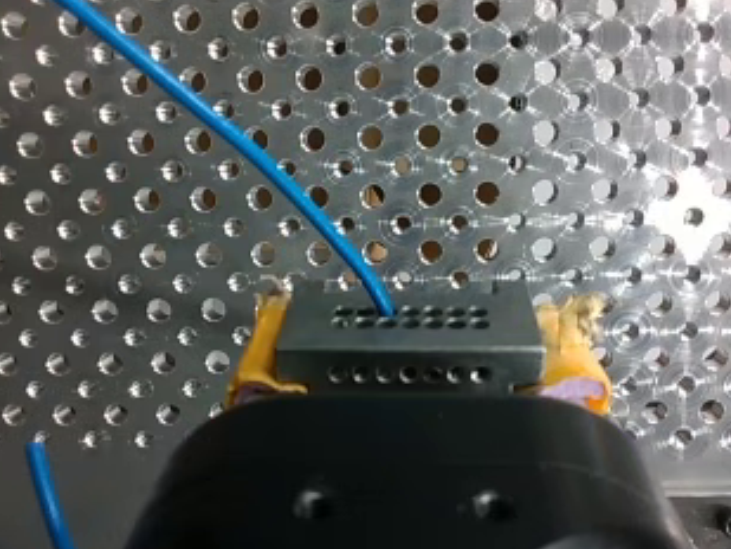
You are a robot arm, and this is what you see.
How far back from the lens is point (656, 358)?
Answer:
Around 264 mm
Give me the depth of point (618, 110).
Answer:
Around 251 mm
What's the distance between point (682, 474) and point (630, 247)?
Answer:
Around 90 mm
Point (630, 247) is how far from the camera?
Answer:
Around 258 mm
